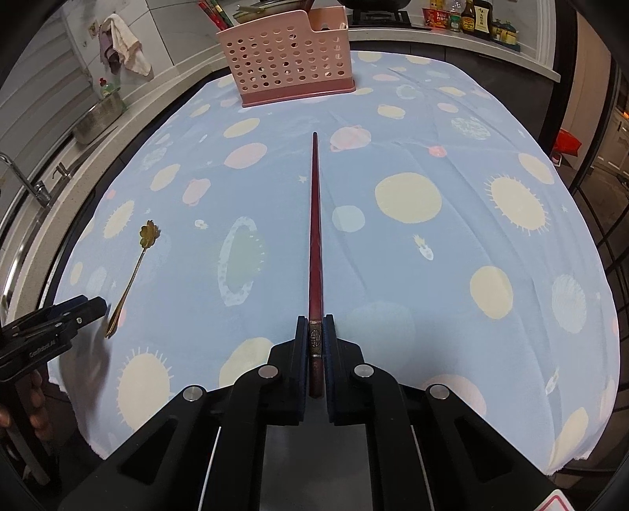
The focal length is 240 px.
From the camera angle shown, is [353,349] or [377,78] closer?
[353,349]

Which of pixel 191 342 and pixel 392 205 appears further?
pixel 392 205

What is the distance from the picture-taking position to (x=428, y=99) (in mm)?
255

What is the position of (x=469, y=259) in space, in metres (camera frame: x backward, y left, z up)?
(-0.136, -0.100, 0.003)

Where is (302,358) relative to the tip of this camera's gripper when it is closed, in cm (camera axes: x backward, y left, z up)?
(4.5, 0.6, 0.2)

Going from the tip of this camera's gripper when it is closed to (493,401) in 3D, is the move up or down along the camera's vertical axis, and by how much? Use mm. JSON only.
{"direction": "down", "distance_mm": 39}

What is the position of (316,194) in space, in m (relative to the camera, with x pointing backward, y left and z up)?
(-0.184, 0.000, 0.054)

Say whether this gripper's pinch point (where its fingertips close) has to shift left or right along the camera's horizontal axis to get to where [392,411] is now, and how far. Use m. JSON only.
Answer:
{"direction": "right", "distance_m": 0.020}

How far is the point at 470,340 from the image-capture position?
0.112 metres

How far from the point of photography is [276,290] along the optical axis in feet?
0.491

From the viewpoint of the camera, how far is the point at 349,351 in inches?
3.50

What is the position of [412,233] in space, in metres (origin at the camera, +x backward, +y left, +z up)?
(-0.154, -0.065, 0.020)

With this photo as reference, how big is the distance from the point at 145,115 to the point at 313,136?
0.495m

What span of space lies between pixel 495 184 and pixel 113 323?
0.365 m

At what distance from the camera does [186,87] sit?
0.508 metres

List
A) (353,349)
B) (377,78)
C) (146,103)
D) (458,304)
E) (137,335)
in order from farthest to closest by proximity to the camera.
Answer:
(146,103) → (377,78) → (137,335) → (458,304) → (353,349)

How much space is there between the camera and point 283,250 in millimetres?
164

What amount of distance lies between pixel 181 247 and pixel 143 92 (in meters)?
1.008

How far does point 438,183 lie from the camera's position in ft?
0.566

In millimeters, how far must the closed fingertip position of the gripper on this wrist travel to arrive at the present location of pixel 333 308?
16

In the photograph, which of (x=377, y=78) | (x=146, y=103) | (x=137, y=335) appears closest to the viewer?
(x=137, y=335)

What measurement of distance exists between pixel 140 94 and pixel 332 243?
1111 millimetres

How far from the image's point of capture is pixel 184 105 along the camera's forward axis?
17.84 inches

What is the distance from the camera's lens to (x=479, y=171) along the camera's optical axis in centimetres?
17.5

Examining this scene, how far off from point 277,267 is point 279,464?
0.396ft

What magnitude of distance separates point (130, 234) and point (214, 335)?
0.183 m
